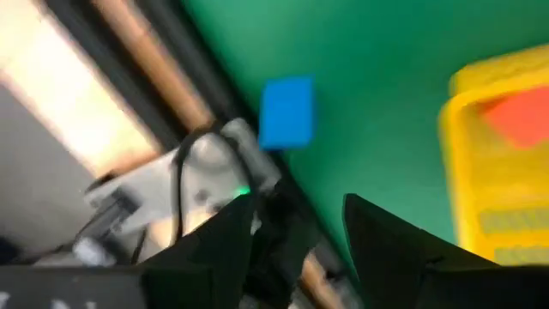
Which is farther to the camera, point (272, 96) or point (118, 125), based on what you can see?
point (118, 125)

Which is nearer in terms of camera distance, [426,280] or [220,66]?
[426,280]

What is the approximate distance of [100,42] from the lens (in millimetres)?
148

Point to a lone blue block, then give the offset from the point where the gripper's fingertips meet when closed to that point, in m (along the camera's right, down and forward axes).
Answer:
[286,112], offset (-0.005, -0.044, 0.042)

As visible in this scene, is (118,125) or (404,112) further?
(118,125)

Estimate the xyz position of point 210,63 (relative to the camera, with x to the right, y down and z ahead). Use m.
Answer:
(-0.034, -0.048, 0.144)

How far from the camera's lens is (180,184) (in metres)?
0.181

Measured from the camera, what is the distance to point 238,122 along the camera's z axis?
0.152 meters

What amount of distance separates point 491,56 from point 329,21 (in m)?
0.073

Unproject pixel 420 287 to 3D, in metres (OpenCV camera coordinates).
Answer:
(0.032, 0.029, 0.061)

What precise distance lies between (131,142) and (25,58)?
0.285ft

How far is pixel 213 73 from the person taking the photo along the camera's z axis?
14.4cm

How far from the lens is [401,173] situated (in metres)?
0.165

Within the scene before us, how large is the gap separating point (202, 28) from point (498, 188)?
0.178 meters

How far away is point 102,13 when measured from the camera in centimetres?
14.6

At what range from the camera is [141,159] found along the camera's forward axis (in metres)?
0.203

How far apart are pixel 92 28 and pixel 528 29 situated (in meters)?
0.205

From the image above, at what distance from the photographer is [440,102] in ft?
0.450

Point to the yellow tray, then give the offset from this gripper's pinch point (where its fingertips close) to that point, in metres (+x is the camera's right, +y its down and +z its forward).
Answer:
(503, 163), offset (0.102, -0.016, 0.027)
